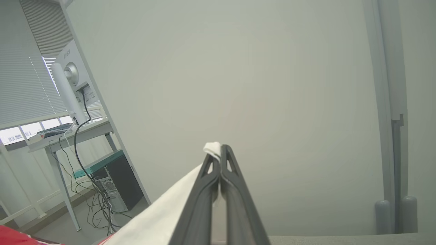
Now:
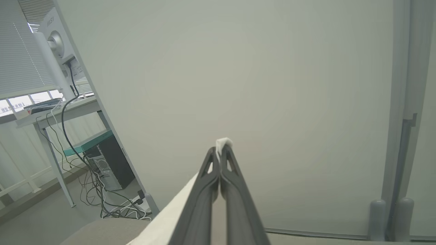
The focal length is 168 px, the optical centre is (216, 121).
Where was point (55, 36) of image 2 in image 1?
[71, 67]
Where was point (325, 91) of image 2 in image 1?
[315, 99]
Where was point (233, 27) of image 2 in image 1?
[229, 50]
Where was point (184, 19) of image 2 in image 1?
[187, 46]
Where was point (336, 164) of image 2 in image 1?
[335, 168]
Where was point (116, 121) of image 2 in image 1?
[126, 140]
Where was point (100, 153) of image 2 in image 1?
[107, 175]
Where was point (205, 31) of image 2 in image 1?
[205, 55]
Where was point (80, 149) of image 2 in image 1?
[89, 170]
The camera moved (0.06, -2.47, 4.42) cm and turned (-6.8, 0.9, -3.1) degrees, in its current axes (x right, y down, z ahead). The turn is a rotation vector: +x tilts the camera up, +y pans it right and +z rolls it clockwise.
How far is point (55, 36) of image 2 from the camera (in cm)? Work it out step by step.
Same point in image 1: (71, 67)
Lens distortion: too large to triangulate
Depth by eye ~ 67.4 cm
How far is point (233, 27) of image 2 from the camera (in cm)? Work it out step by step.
Same point in image 1: (229, 50)
Lens distortion: small
Corrected for the turn = (229, 50) rotated by (6.8, -0.9, 3.1) degrees = (232, 26)
Shift in x = 232 - 233 = -1 px, too small to triangulate
Depth by eye ~ 40.2 cm
